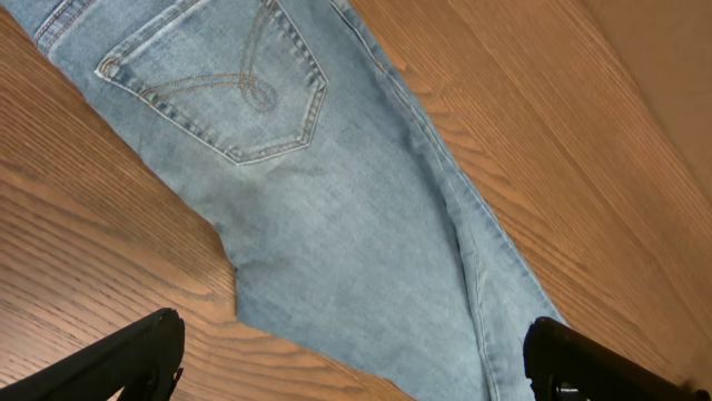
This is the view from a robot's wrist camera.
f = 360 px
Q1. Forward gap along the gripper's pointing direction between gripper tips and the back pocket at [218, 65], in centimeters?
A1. 24.8

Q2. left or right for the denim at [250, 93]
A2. left

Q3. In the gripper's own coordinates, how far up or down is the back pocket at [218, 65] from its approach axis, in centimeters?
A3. up: 4.3

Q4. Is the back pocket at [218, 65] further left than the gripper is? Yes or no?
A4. yes

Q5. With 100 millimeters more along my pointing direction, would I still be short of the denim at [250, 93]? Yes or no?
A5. yes

